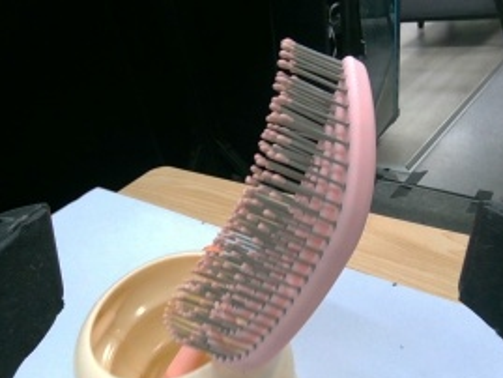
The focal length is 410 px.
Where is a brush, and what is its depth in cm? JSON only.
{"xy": [294, 216], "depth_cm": 12.0}
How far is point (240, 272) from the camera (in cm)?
14.0
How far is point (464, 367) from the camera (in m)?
0.241
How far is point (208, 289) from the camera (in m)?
0.154
